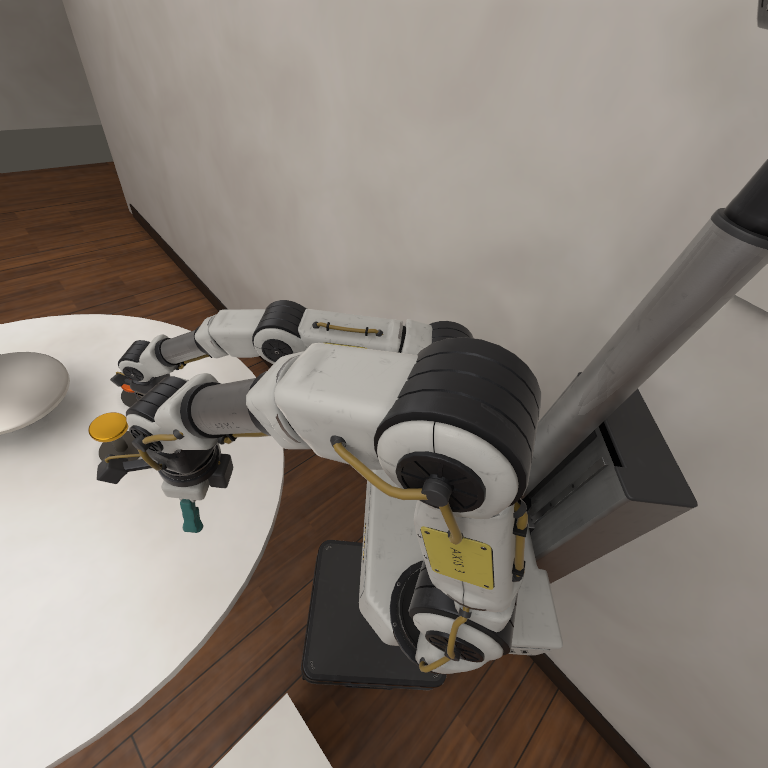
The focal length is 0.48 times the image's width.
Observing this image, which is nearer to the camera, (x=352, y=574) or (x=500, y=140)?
(x=500, y=140)

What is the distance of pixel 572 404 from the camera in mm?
441

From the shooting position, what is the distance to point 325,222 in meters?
1.248

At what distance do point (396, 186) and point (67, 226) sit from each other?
9.317ft

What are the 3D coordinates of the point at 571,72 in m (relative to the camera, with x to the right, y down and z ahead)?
(0.300, -0.498, 0.620)

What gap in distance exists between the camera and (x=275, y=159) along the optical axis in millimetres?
1297

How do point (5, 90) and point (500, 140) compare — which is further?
point (5, 90)

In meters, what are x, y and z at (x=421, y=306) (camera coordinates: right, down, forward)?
(0.106, -0.219, 1.096)

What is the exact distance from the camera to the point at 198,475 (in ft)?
1.493

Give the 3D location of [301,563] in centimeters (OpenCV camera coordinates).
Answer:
(-32.9, 71.6, 154.7)

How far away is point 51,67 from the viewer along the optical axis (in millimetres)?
3320

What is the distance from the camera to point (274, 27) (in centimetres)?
104.3

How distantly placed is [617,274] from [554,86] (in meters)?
0.332

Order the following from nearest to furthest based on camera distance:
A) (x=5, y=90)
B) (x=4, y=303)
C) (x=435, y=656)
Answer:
1. (x=435, y=656)
2. (x=4, y=303)
3. (x=5, y=90)

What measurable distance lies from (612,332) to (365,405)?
69.9 centimetres

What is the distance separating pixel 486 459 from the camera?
0.192 meters

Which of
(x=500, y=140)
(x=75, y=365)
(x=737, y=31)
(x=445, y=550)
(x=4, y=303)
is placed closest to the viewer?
(x=445, y=550)

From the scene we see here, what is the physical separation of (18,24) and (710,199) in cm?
490.7

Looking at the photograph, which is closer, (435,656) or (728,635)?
(435,656)

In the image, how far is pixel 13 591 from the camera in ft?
2.394

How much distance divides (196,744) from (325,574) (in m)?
0.593

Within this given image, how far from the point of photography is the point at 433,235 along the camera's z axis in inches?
37.72

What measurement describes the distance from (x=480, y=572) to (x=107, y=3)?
8.611 feet
